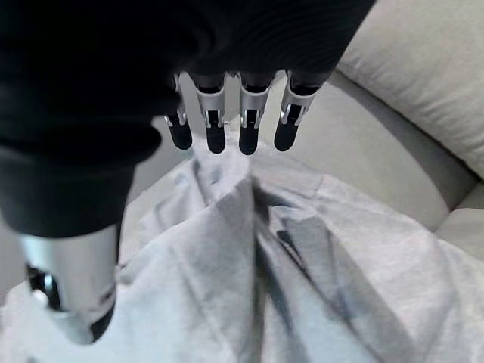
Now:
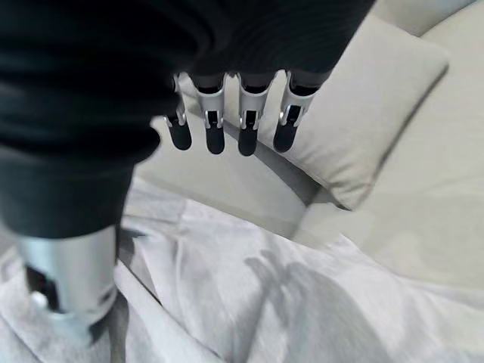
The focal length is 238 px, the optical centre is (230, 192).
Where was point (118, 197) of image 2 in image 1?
on the gripper
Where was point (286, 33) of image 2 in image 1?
on the gripper
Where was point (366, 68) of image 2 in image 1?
out of view
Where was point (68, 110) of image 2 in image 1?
on the gripper
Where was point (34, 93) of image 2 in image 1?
on the gripper
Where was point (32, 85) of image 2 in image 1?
on the gripper
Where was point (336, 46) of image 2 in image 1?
on the gripper
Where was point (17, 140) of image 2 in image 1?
on the gripper
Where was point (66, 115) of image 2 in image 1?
on the gripper
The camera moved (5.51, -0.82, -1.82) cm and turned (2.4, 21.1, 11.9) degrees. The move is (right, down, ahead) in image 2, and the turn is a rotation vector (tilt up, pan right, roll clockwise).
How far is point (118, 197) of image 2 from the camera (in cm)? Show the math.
In image 1: it moves with the camera, so can't triangulate
Depth by eye: about 6.2 cm
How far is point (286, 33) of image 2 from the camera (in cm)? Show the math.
In image 1: it moves with the camera, so can't triangulate
Depth by eye: about 6.2 cm
